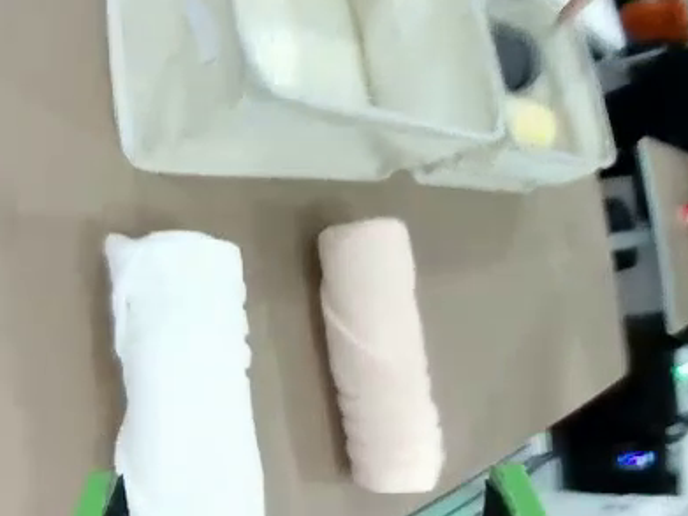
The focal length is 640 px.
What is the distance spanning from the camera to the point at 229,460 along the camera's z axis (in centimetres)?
34.0

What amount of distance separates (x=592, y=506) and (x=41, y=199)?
87.4 cm

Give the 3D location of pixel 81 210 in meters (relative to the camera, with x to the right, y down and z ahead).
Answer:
(-0.161, -0.031, 0.371)

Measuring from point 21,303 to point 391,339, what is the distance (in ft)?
0.862

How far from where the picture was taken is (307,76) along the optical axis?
0.536 metres

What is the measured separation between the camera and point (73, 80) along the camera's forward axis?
14.88 inches

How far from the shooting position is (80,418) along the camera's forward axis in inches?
13.64

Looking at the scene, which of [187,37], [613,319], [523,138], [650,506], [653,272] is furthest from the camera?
[653,272]

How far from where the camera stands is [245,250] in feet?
1.511

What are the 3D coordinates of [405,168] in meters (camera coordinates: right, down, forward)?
(0.058, -0.084, 0.594)

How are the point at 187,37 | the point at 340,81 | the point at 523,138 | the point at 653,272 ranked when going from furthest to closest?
the point at 653,272, the point at 523,138, the point at 340,81, the point at 187,37

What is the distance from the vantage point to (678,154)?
2.136 metres

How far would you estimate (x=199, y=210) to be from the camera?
0.437m

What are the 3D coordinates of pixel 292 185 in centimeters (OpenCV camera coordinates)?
(-4.0, -5.8, 50.6)

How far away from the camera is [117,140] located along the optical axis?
39.6 centimetres

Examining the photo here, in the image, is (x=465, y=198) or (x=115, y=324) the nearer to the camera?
(x=115, y=324)

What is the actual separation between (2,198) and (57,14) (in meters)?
0.135

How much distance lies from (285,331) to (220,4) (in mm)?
245

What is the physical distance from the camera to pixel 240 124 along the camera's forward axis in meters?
0.363

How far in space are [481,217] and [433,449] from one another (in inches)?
12.34

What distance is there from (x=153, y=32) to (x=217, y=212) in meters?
0.135

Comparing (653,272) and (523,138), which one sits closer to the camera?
(523,138)

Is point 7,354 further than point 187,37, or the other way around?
point 187,37
